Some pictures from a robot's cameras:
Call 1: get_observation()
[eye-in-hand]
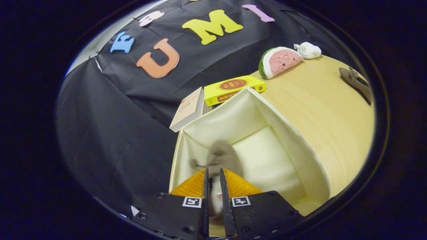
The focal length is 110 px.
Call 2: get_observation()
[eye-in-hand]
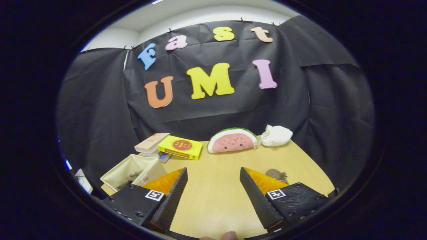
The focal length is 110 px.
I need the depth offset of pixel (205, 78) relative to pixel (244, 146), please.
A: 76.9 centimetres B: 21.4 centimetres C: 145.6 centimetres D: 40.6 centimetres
B
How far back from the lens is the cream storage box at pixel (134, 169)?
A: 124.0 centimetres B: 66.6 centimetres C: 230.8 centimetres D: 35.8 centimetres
D
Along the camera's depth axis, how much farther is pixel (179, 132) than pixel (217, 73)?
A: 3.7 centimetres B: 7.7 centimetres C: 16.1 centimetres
C
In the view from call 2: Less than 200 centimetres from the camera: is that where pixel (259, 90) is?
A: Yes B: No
A
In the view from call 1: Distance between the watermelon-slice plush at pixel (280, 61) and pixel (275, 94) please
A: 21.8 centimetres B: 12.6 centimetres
A
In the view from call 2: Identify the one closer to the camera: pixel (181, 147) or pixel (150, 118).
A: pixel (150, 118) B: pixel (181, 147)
B
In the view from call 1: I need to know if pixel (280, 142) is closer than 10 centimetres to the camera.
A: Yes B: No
B
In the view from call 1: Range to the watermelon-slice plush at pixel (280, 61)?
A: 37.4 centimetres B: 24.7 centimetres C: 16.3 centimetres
A
